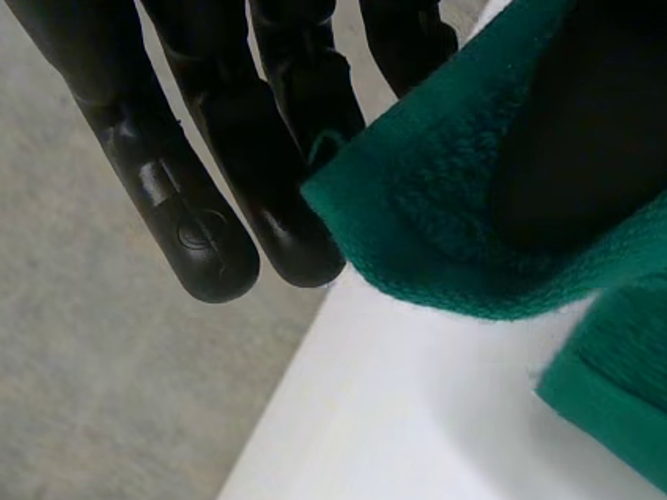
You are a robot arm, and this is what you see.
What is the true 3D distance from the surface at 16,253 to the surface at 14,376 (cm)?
9.9

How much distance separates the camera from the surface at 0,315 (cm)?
49.6

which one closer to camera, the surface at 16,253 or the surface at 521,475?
surface at 521,475

